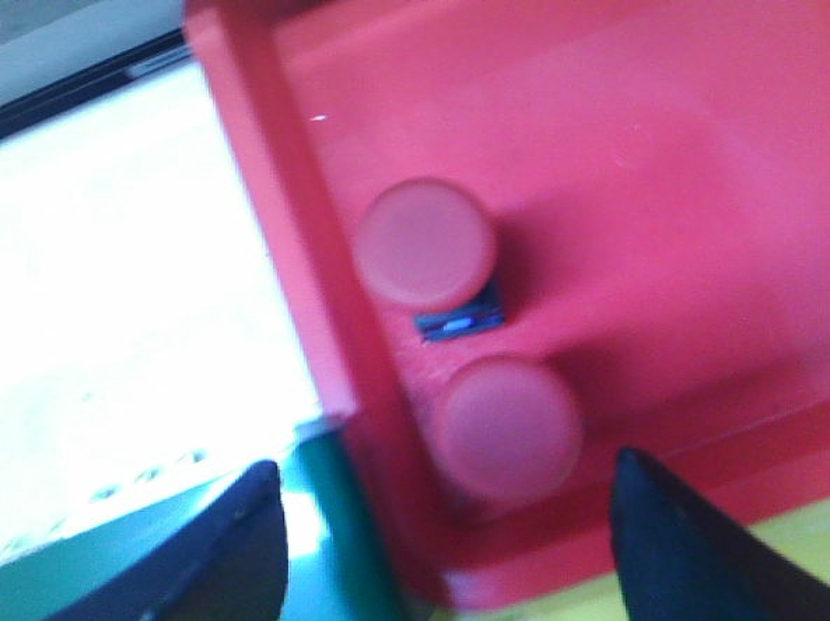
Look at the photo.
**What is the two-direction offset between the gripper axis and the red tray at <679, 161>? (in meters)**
The in-plane displacement from the gripper axis to the red tray at <679, 161> amounts to 0.081m to the right and 0.036m up.

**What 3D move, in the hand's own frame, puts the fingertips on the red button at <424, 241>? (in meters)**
You'd move 0.009m to the left, 0.026m up and 0.079m forward.

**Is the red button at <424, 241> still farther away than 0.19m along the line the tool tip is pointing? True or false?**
False

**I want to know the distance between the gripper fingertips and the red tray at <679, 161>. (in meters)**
0.182m in a straight line.

